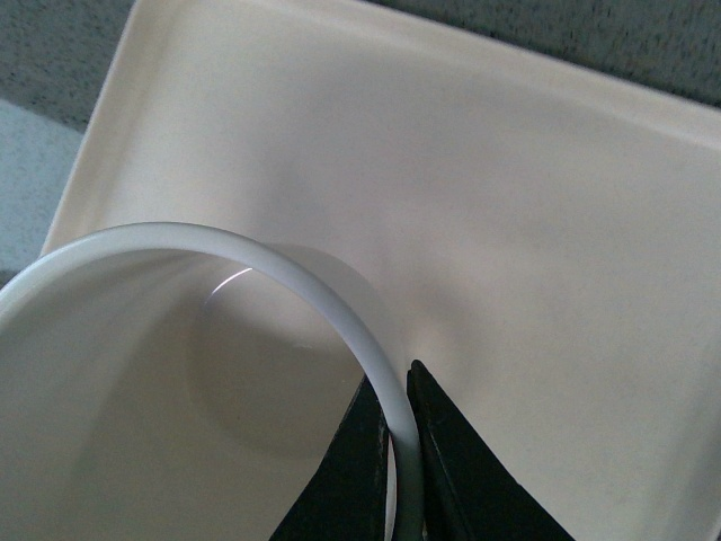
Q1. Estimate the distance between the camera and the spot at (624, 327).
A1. Approximately 18.2 cm.

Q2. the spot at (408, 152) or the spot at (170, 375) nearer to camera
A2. The spot at (170, 375) is nearer.

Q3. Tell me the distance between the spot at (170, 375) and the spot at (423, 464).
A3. It comes to 11.1 cm.

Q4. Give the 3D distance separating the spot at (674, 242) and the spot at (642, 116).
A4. Around 5.3 cm.

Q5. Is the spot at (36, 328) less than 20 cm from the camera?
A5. Yes

